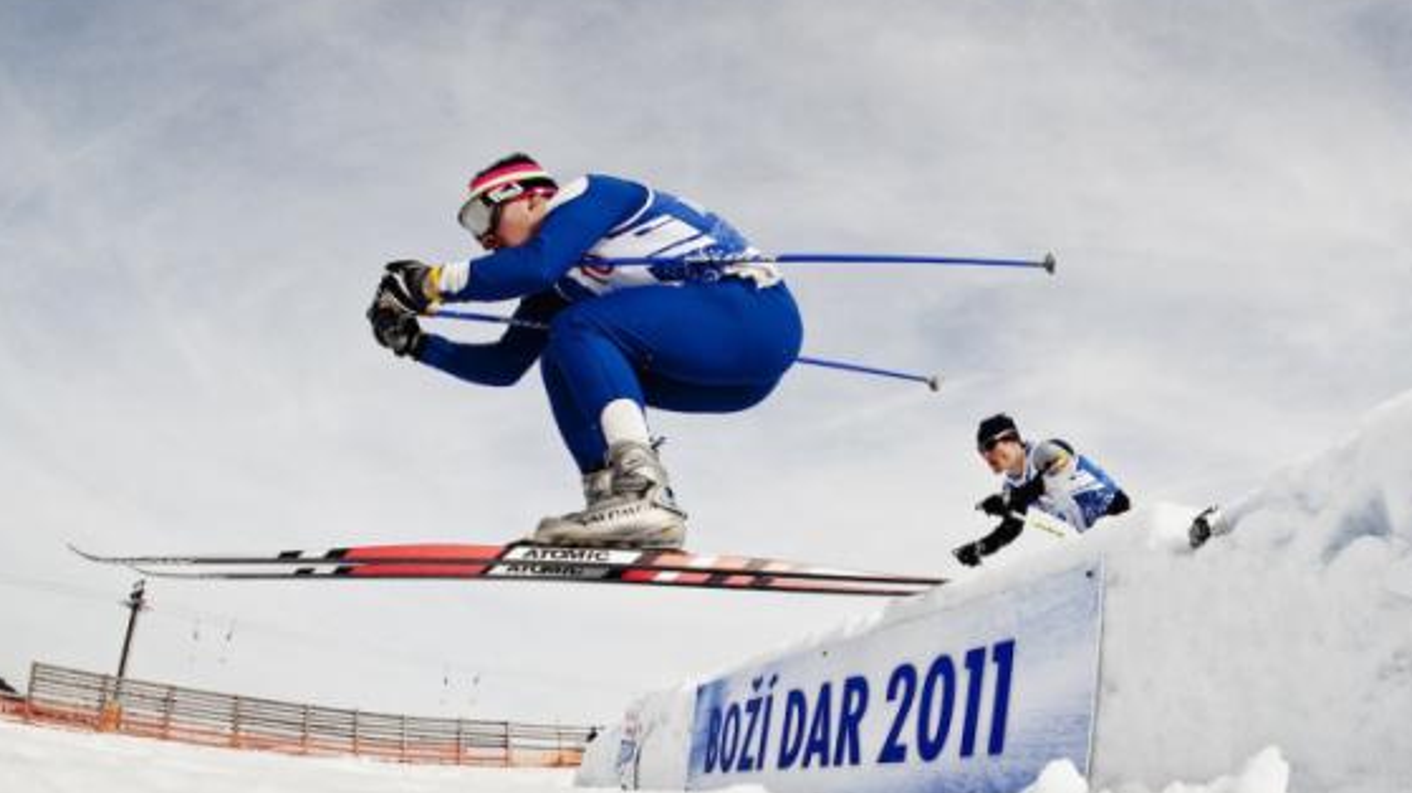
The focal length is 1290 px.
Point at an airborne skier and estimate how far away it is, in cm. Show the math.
Pixel: (604, 329)
Edge pixels: (463, 223), (741, 410)
Size in pixels = sqrt((741 - 463)**2 + (410 - 223)**2) = 335 px
Actual size ~ 68.8 cm
Distance from the camera = focal length * actual size / size in pixels = 1290 * 68.8 / 335 = 264.9 cm
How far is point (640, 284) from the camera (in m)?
2.665
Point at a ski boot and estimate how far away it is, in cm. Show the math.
Pixel: (622, 506)
Edge pixels: (531, 539), (668, 486)
Size in pixels = sqrt((668 - 531)**2 + (539 - 486)**2) = 147 px
Actual size ~ 29.9 cm
Distance from the camera = focal length * actual size / size in pixels = 1290 * 29.9 / 147 = 262.4 cm
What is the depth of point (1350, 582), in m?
1.624
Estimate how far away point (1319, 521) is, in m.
1.685
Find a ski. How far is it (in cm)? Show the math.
Pixel: (516, 564)
Edge pixels: (77, 549), (940, 579)
Size in pixels = sqrt((940 - 77)**2 + (579 - 549)**2) = 864 px
Actual size ~ 197.4 cm
Distance from the camera = focal length * actual size / size in pixels = 1290 * 197.4 / 864 = 294.7 cm
